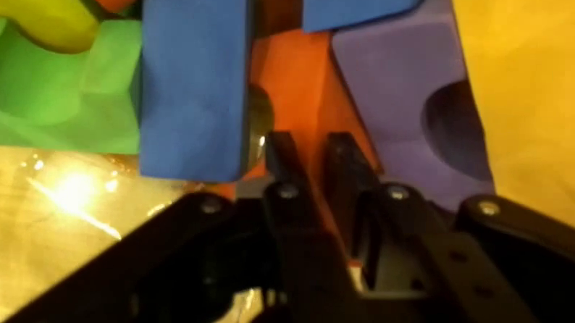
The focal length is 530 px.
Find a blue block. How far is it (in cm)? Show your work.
Pixel: (196, 5)
Endpoints: (142, 72), (248, 75)
Apparent span = √((248 - 142)² + (75 - 72)²) = 106 px
Real span ≈ 3.5 cm
Distance from the camera = focal length · real span / apparent span = 530 · 3.5 / 106 = 17.5 cm
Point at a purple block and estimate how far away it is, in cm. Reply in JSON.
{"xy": [399, 54], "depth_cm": 15.4}
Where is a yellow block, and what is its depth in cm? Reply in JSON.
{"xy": [553, 32], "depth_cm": 14.0}
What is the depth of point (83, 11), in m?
0.178
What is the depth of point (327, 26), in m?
0.159
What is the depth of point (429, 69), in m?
0.153
